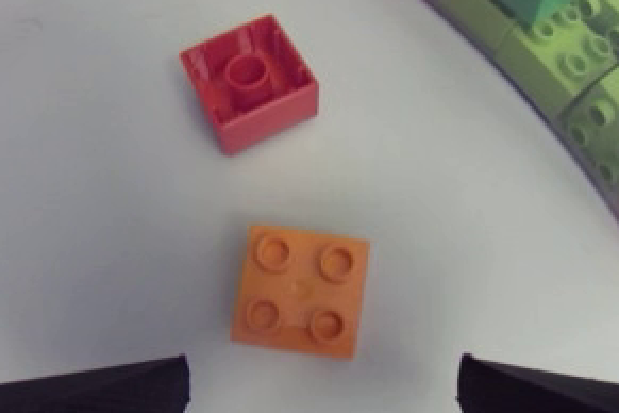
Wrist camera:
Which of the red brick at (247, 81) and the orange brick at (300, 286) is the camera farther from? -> red brick
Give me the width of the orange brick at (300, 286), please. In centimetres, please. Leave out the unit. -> 3.1
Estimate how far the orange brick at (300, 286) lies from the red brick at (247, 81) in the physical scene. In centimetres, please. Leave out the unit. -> 6.7
